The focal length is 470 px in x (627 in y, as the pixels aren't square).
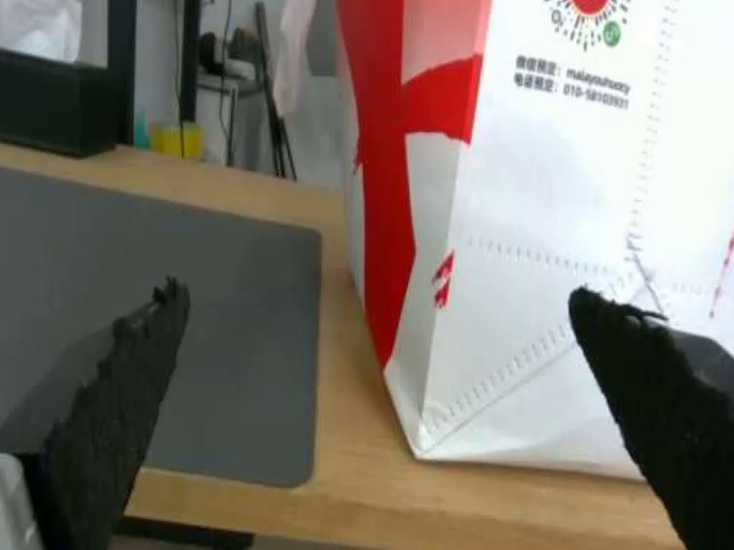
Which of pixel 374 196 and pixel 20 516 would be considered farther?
pixel 374 196

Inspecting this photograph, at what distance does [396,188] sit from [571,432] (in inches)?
5.47

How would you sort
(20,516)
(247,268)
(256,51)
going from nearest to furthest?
(20,516) → (247,268) → (256,51)

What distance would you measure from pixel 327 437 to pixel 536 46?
0.610 feet

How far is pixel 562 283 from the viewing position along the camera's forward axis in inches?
9.52

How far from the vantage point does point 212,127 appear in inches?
74.11

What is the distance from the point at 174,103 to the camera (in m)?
1.270

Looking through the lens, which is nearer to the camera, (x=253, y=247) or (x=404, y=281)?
(x=404, y=281)

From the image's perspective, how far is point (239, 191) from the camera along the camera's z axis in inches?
26.72

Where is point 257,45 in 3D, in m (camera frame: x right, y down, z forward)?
(-0.572, -0.893, 2.447)

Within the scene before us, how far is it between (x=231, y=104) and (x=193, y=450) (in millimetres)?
1855

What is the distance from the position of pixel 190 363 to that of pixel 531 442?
0.694 ft

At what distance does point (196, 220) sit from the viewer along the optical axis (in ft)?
1.749

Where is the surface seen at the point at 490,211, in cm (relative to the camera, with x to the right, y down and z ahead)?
(6.1, -2.3, 23.6)

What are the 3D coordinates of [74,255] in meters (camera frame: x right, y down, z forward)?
(-0.251, -0.013, 0.391)

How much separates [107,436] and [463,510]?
7.92 inches

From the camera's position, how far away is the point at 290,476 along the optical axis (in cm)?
23.8

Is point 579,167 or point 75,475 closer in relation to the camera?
point 75,475

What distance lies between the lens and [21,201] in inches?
18.30

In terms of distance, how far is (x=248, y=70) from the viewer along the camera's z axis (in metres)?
2.257

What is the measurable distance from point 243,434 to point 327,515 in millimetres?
58

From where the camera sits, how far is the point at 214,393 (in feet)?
0.913

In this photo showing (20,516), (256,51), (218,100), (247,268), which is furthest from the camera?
(256,51)
